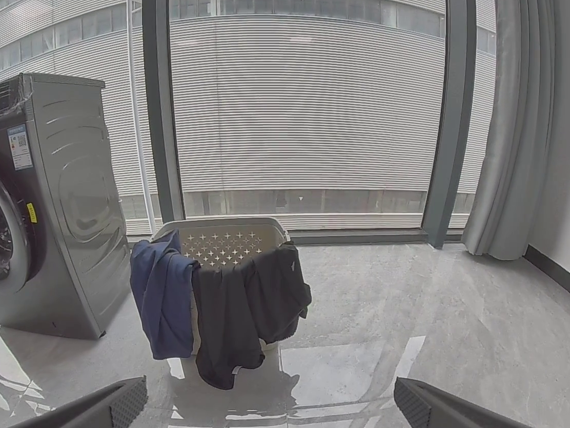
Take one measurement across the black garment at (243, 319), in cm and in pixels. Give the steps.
True span ≈ 28.8 cm
Edges: (199, 332), (310, 301)
Apparent span = √((310 − 199)² + (332 − 301)²) = 115 px
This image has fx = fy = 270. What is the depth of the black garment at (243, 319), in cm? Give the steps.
Distance = focal length × true span ÷ apparent span = 270 × 28.8 ÷ 115 = 67.6 cm
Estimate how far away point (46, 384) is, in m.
0.623
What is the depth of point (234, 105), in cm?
120.1
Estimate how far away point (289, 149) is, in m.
1.309
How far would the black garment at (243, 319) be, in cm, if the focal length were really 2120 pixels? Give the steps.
Distance = focal length × true span ÷ apparent span = 2120 × 28.8 ÷ 115 = 530.9 cm
